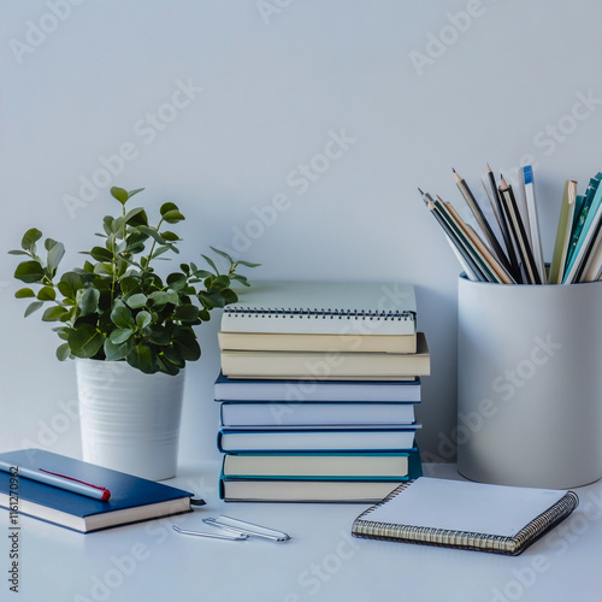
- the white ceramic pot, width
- Around 0.13 m.
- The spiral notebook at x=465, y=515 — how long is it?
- Around 0.20 m.
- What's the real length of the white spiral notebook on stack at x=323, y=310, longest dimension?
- Around 0.19 m.
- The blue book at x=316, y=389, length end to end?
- Around 0.20 m.
